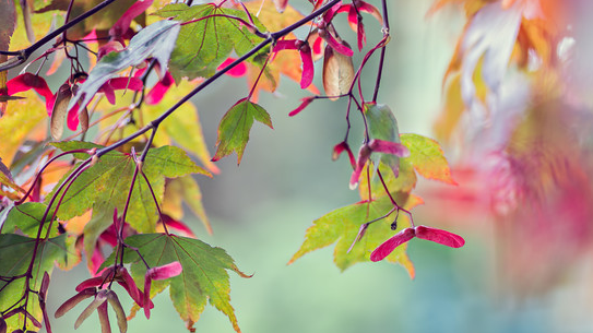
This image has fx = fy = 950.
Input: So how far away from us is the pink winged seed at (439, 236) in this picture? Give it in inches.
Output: 12.2 inches.
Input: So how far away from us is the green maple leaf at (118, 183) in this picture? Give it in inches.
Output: 13.9 inches.
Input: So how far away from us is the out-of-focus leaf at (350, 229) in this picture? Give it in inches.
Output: 15.0 inches.
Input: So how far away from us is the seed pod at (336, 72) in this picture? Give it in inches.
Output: 13.1 inches.
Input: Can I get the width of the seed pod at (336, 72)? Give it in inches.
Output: 0.4 inches.
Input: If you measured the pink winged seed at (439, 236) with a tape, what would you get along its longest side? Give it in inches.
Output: 0.7 inches.
